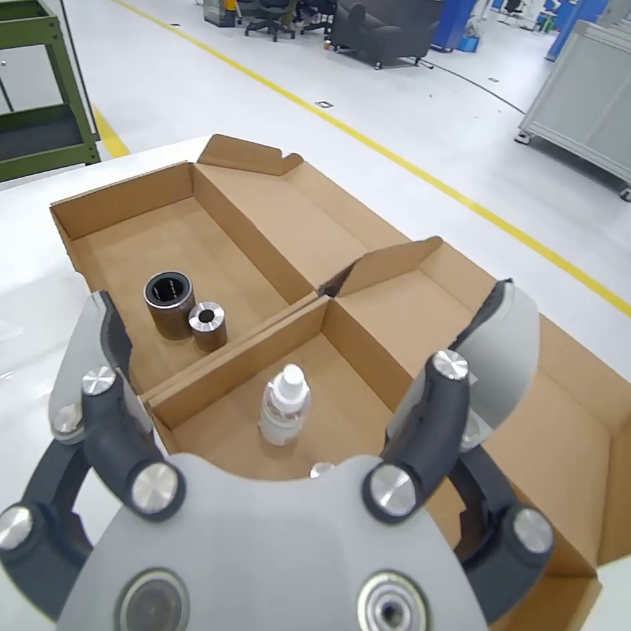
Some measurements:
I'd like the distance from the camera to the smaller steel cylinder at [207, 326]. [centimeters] 33.7
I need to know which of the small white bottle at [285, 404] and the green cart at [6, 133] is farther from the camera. green cart
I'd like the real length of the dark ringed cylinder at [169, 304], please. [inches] 3.2
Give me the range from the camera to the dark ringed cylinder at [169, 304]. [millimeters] 328
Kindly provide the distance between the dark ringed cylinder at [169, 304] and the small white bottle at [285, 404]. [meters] 0.166
